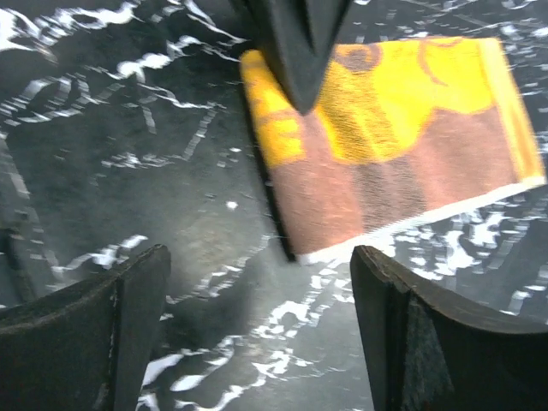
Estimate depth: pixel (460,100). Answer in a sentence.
It's 27.4 cm away.
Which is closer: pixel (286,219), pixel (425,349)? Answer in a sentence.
Pixel (425,349) sits closer.
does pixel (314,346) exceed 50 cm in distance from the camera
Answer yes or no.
no
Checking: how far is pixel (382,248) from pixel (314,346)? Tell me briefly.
Estimated: 8.0 cm.
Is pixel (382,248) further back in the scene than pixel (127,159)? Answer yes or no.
yes
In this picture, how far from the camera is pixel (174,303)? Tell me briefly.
20.2 cm, roughly.
